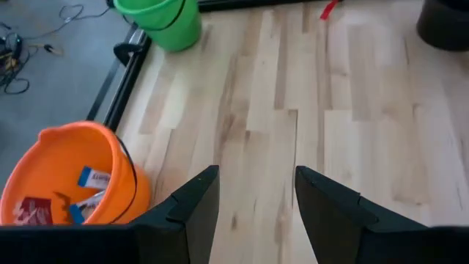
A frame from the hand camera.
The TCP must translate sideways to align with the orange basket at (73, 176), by 27.2 centimeters left.
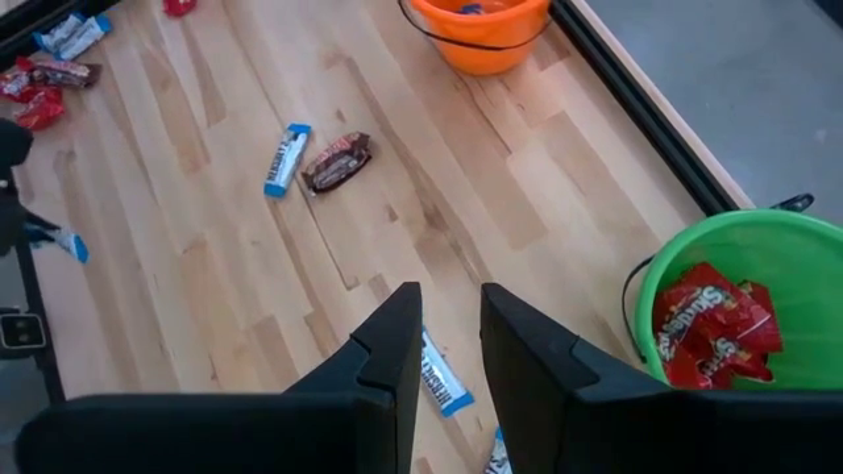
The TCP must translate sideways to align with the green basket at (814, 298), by 28.8 centimeters right.
